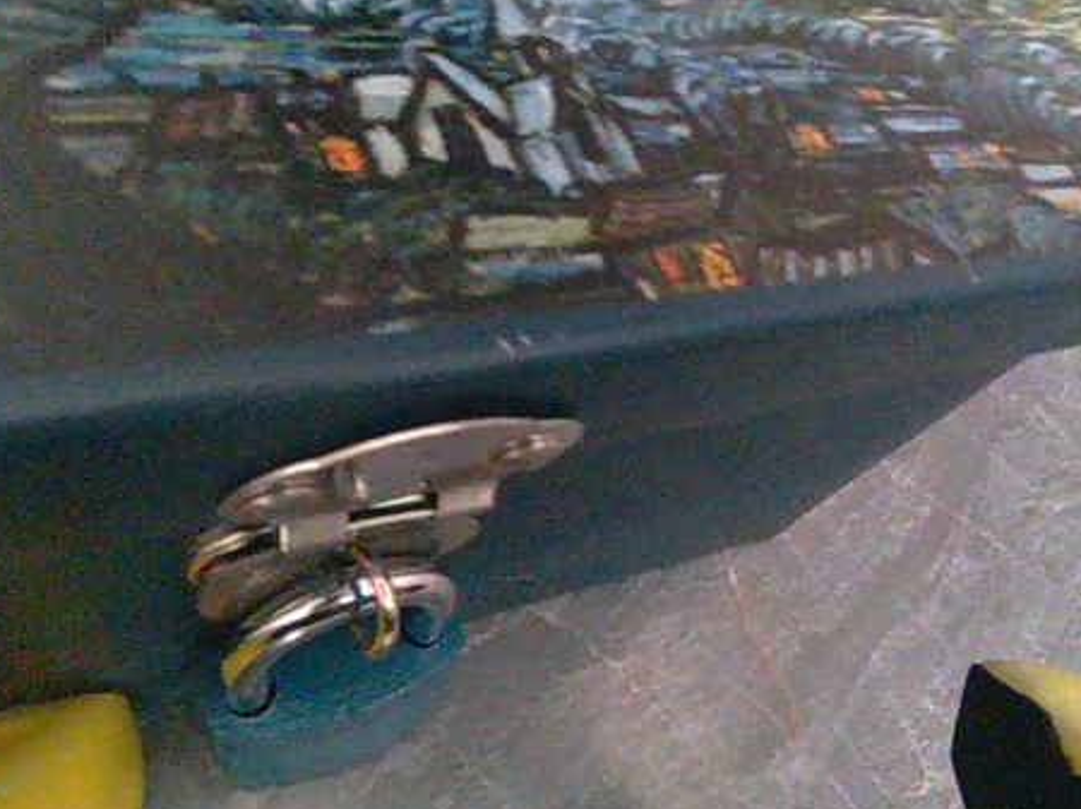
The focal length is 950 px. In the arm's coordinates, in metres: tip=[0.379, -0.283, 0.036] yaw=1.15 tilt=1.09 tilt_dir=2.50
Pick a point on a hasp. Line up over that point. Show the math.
Hasp: at (390, 483)
Spot straight below the gripper: (474, 761)
Offset right in the image ~ -0.024 m
Offset up in the image ~ 0.006 m
Image right, in the arm's axes = (cos(yaw), sin(yaw)) = (cos(1.15), sin(1.15)) = (0.408, 0.913)
Image up, in the arm's axes = (-sin(yaw), cos(yaw)) = (-0.913, 0.408)
Move = offset right * image right + offset up * image up = -0.024 * (0.408, 0.913) + 0.006 * (-0.913, 0.408) = (-0.015, -0.019) m
New position = tip + move = (0.379, -0.283) + (-0.015, -0.019) = (0.364, -0.302) m
Length of the move = sqrt((-0.015)**2 + (-0.019)**2) = 0.024 m
Already lined up (within 0.02 m)? 0.024 >= 0.02, so no
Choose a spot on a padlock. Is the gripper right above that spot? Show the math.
Padlock: at (335, 687)
Spot straight below the gripper: (474, 761)
Offset right in the image ~ -0.021 m
Offset up in the image ~ 0.000 m
Image right, in the arm's axes = (cos(yaw), sin(yaw)) = (cos(1.15), sin(1.15)) = (0.408, 0.913)
Image up, in the arm's axes = (-sin(yaw), cos(yaw)) = (-0.913, 0.408)
Move = offset right * image right + offset up * image up = -0.021 * (0.408, 0.913) + 0.000 * (-0.913, 0.408) = (-0.009, -0.019) m
New position = tip + move = (0.379, -0.283) + (-0.009, -0.019) = (0.370, -0.302) m
Length of the move = sqrt((-0.009)**2 + (-0.019)**2) = 0.021 m
Lined up (within 0.02 m)? 0.021 >= 0.02, so no
